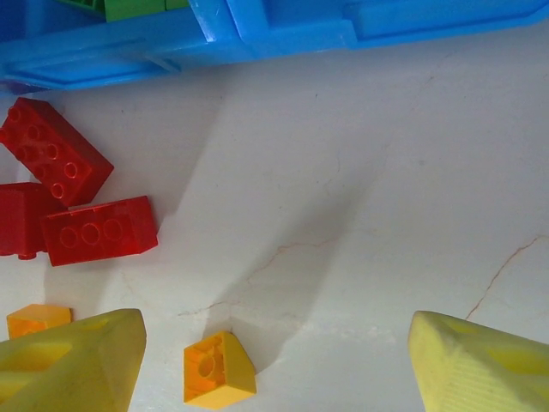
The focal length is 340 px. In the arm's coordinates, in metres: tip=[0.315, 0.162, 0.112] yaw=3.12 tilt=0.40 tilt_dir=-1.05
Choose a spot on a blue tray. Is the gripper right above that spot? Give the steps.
Blue tray: at (56, 46)
Going straight down, the gripper lands at: (313, 244)
Offset right in the picture ≈ -0.108 m
Offset up in the picture ≈ 0.095 m
Picture right, in the arm's axes = (cos(yaw), sin(yaw)) = (cos(3.12), sin(3.12)) = (-1.000, 0.022)
Picture up, in the arm's axes = (-sin(yaw), cos(yaw)) = (-0.022, -1.000)
Move = offset right * picture right + offset up * picture up = -0.108 * (-1.000, 0.022) + 0.095 * (-0.022, -1.000) = (0.106, -0.097) m
Target = tip + move = (0.315, 0.162) + (0.106, -0.097) = (0.421, 0.065) m
Length of the move = sqrt(0.106^2 + (-0.097)^2) = 0.144 m
Lined up (within 0.02 m)? 0.144 >= 0.02, so no
